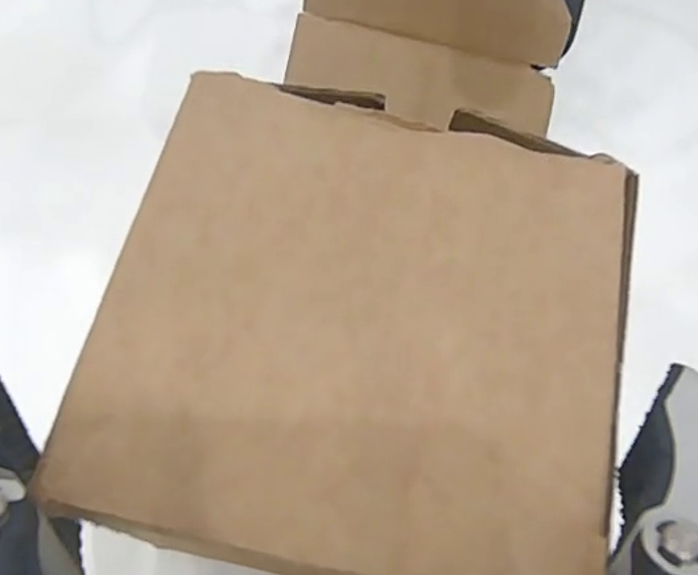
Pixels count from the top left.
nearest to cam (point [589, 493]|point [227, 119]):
point [589, 493]
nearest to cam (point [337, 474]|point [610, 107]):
point [337, 474]
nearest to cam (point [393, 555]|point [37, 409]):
point [393, 555]
